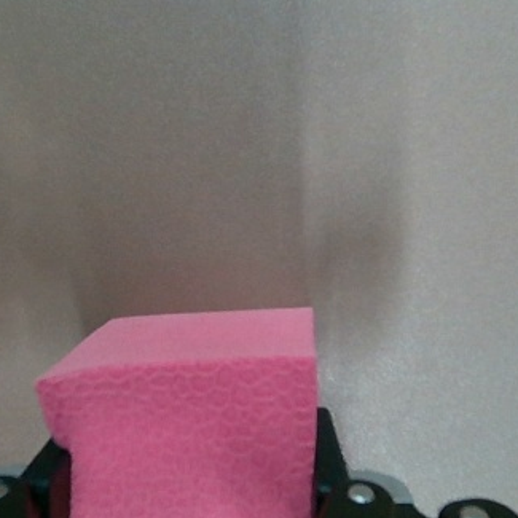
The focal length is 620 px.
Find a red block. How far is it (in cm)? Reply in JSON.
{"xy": [188, 426], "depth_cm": 12.1}
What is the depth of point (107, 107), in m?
0.177
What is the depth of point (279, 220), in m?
0.179
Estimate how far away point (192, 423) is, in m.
0.121
